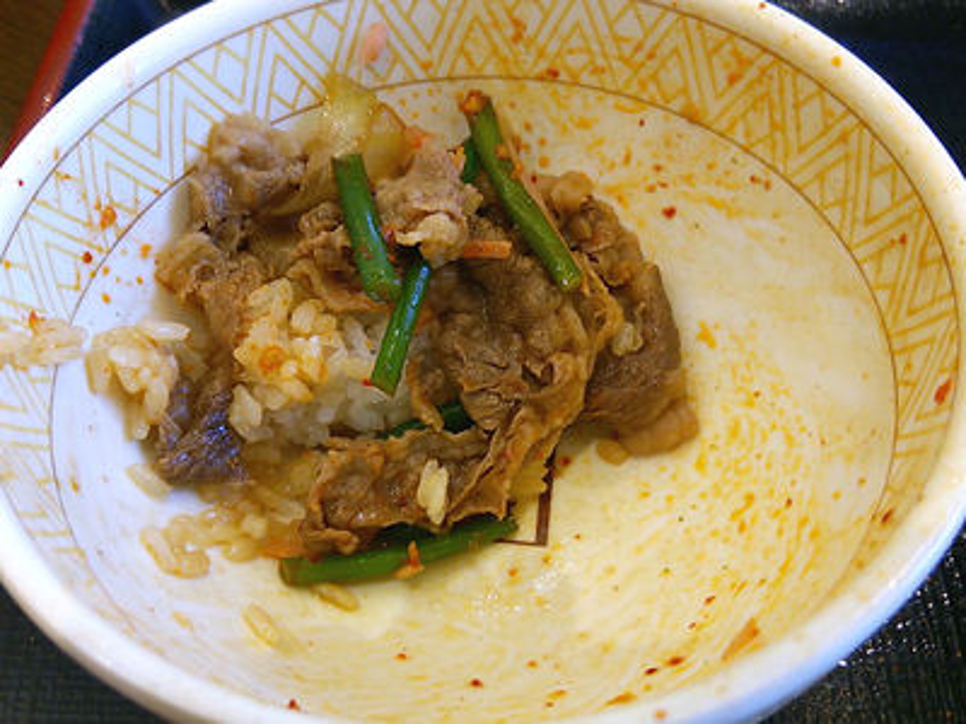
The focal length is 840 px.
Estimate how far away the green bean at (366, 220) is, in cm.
16.1
